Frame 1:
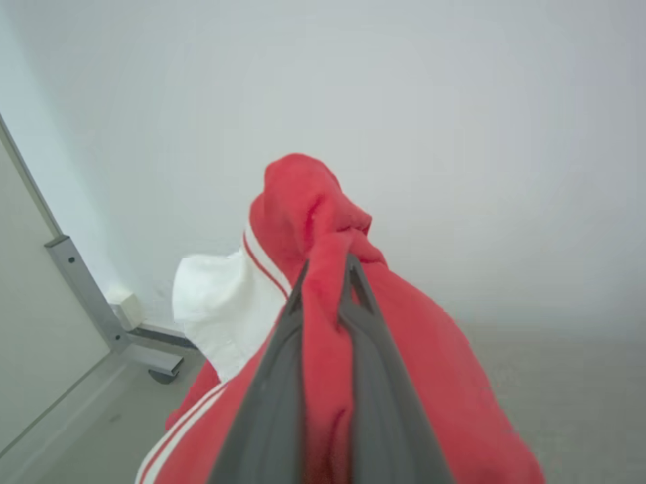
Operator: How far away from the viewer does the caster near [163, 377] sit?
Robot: About 30.2 inches
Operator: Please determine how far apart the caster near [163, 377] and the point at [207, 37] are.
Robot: About 28.4 inches
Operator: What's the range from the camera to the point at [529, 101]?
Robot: About 15.1 inches
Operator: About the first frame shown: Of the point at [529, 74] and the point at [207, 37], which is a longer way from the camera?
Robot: The point at [207, 37]
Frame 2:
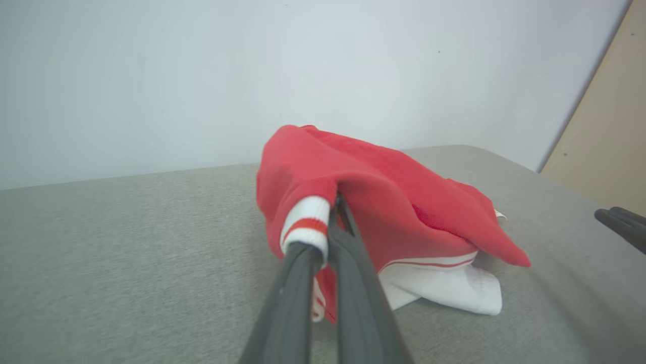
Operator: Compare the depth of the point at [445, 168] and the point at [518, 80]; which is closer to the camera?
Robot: The point at [445, 168]
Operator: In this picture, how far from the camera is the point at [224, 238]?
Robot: About 9.7 inches
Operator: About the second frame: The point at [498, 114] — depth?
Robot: About 34.0 inches
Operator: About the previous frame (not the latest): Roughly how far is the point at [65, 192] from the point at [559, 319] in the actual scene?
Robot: About 38.9 inches
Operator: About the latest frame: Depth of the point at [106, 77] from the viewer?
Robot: About 16.0 inches
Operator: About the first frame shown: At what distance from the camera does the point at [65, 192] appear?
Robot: About 28.1 inches
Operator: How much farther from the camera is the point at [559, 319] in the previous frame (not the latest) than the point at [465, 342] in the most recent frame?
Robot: 11.5 inches
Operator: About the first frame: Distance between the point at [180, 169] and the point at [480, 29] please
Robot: About 20.4 inches
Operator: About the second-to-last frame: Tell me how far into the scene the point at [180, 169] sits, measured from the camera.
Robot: About 24.2 inches
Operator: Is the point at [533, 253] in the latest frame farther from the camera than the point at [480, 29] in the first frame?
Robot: Nope
